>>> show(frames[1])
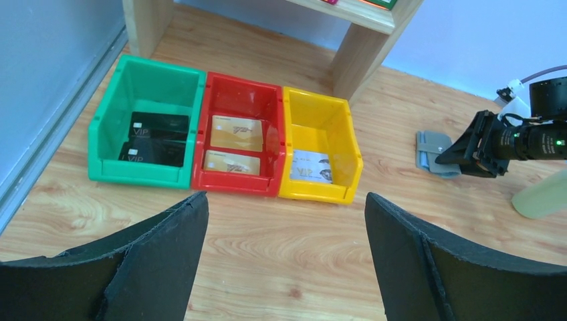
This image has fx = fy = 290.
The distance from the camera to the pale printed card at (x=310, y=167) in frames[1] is 49.4 centimetres.
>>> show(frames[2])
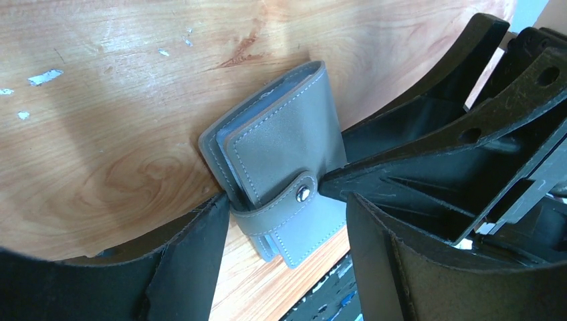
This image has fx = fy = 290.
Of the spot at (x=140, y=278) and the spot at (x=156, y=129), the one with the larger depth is the spot at (x=156, y=129).
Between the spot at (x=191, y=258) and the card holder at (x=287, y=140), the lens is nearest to the spot at (x=191, y=258).
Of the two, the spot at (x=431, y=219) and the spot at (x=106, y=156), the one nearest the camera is the spot at (x=106, y=156).
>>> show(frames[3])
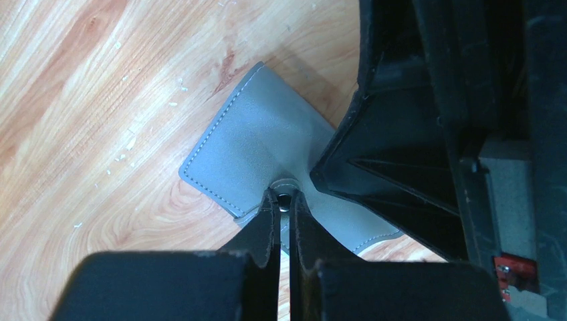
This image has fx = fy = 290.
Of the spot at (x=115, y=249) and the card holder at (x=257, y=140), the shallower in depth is the card holder at (x=257, y=140).
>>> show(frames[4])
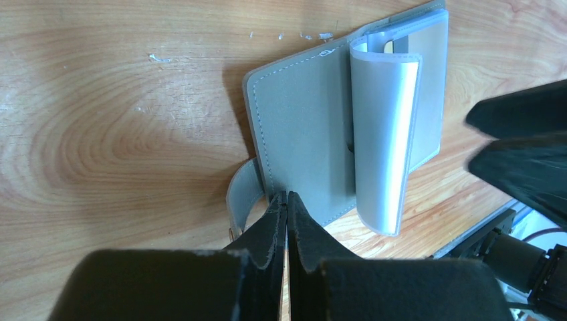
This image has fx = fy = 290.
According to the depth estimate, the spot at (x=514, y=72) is 30.4 centimetres from the camera.
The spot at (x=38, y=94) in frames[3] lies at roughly 16.5 centimetres from the camera.
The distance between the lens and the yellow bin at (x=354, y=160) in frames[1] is 44.2 centimetres.
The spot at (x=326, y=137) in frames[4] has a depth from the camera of 14.9 centimetres.
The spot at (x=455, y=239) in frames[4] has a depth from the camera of 35.1 centimetres.
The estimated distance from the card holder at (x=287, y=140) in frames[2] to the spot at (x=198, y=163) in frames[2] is 4.4 centimetres.
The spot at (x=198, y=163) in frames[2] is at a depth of 13.5 centimetres.
